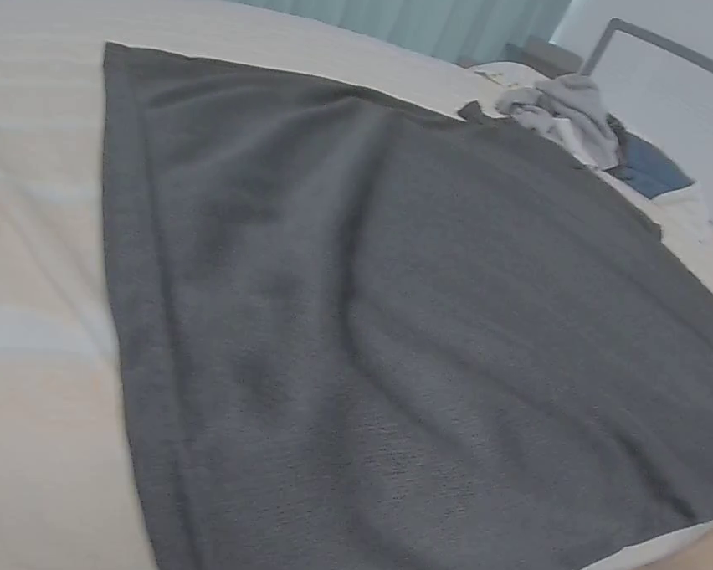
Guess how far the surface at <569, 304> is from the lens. Approximately 22.2 cm.
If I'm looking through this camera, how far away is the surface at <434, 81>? Approximately 75.3 cm.
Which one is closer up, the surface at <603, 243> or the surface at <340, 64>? It's the surface at <603, 243>.
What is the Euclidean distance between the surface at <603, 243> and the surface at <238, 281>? Looks like 29.6 cm.
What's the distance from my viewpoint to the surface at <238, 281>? It's roughly 13.5 cm from the lens.
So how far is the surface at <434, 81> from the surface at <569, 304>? About 64.2 cm apart.
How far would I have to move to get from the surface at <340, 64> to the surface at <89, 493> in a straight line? It's about 57.2 cm.
